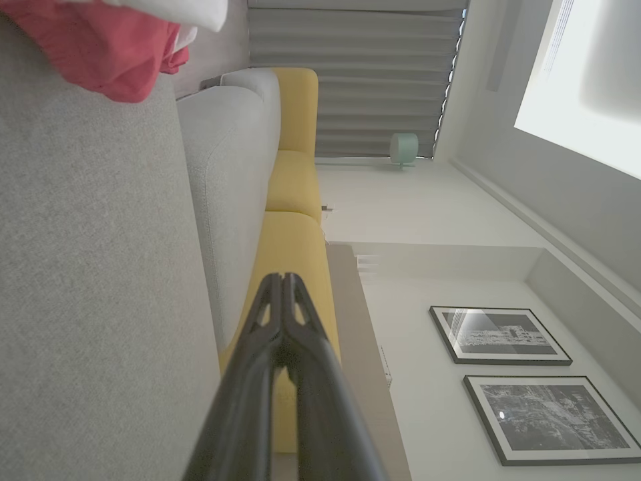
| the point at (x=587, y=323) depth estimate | 1.93 meters |
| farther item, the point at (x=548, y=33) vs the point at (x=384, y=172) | the point at (x=384, y=172) |
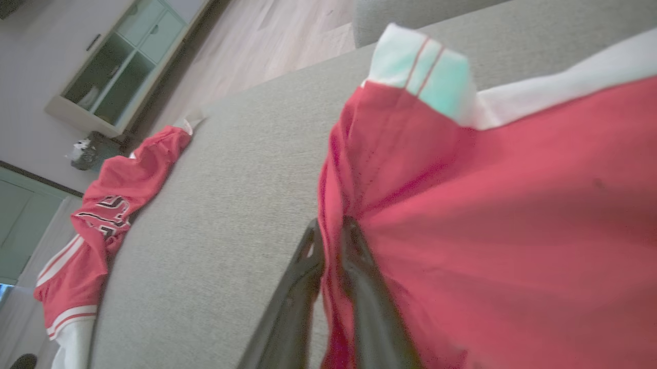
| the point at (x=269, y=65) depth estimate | 1.23 meters |
